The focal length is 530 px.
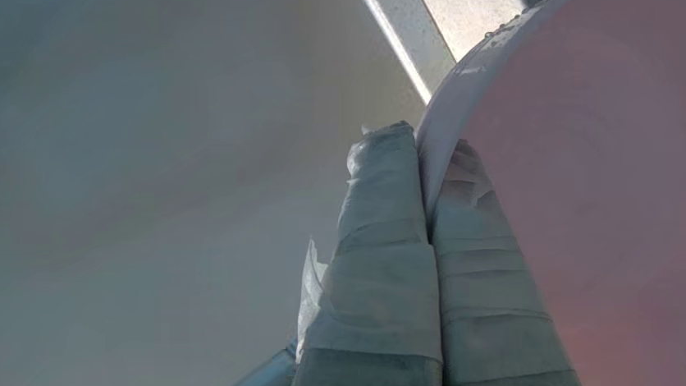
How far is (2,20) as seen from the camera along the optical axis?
0.447 m

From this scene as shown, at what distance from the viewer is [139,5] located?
476 mm

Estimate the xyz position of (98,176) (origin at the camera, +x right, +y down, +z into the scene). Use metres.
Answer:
(-0.220, -0.015, 0.485)

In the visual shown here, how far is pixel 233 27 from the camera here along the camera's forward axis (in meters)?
0.502

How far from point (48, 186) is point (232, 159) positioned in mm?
159

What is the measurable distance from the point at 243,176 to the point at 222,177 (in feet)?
0.064

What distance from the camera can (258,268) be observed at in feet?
1.730

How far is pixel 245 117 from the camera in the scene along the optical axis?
1.694 feet

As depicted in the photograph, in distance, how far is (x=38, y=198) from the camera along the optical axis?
47.3cm

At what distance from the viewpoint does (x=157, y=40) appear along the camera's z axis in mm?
486

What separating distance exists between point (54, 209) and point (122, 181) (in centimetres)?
6.1

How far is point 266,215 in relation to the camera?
1.739 ft

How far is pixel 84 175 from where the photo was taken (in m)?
0.482

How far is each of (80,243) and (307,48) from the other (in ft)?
0.912

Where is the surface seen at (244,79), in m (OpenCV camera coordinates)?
(-0.094, -0.110, 0.511)

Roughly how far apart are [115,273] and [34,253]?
0.069m

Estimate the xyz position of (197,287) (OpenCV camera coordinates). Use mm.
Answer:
(-140, 90, 520)

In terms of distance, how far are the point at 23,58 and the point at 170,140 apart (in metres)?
0.133
